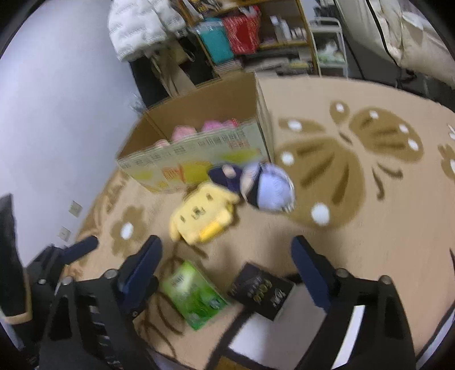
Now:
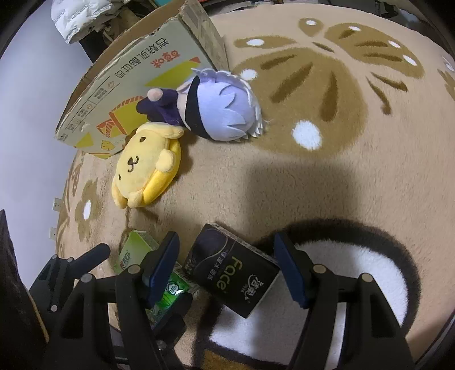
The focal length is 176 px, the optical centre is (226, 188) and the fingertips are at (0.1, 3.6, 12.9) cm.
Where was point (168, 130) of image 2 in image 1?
[230, 196]
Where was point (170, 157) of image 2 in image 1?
[228, 216]
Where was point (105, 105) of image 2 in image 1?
[178, 158]
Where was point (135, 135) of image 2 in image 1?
[201, 190]
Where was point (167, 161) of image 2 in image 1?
[227, 218]
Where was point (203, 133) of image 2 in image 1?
[254, 205]
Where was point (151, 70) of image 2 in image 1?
[226, 148]
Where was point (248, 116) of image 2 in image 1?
[287, 200]
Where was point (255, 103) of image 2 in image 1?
[293, 192]
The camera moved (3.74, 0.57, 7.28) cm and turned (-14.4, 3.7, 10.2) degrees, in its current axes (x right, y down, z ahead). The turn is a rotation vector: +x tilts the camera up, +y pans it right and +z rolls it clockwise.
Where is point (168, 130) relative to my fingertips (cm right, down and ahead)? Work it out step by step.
Same point in image 1: (230, 196)
Lens distortion: too large to triangulate
Estimated depth ~ 14.2 cm
Right of the camera ~ -5.1 cm
Down from the camera ~ -5.1 cm
From the fingertips = (right, down, depth) - fingertips = (-5.1, -5.1, 14.2) - (0.1, 3.6, 12.9) = (-5.2, -8.7, 1.3) cm
Between the fingers? no
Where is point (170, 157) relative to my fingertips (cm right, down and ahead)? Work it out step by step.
Same point in image 1: (228, 216)
Lens distortion: too large to triangulate
Estimated depth ~ 14.1 cm
Right of the camera ~ -4.8 cm
Down from the camera ~ -2.6 cm
From the fingertips = (right, down, depth) - fingertips = (-4.8, -2.6, 14.1) - (0.1, 3.6, 12.9) = (-4.9, -6.2, 1.2) cm
Between the fingers? no
